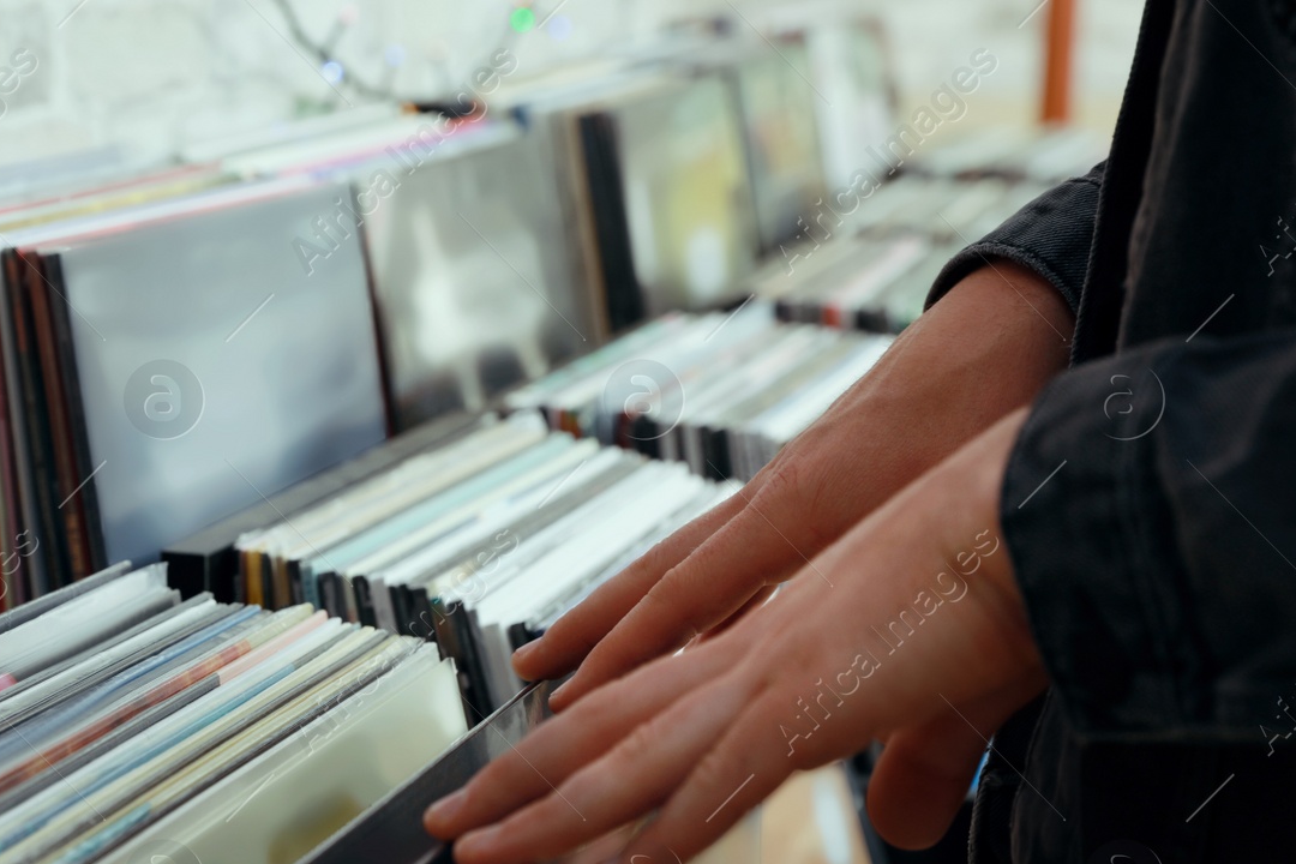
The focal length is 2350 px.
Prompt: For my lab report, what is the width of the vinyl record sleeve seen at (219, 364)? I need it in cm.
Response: about 28.8 cm

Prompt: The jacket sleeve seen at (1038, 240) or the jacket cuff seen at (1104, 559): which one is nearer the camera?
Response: the jacket cuff

